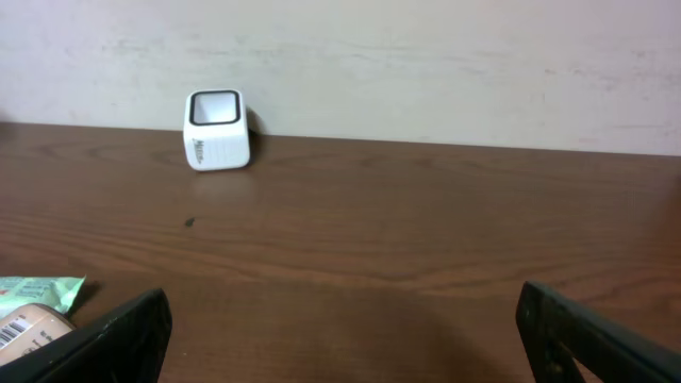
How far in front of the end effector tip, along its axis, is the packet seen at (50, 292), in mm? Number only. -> 142
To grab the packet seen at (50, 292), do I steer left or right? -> left
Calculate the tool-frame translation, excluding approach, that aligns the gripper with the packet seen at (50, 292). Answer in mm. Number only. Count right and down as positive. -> [-231, 117]
